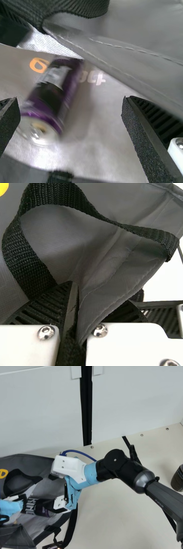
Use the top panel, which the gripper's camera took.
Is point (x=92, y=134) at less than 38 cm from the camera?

Yes

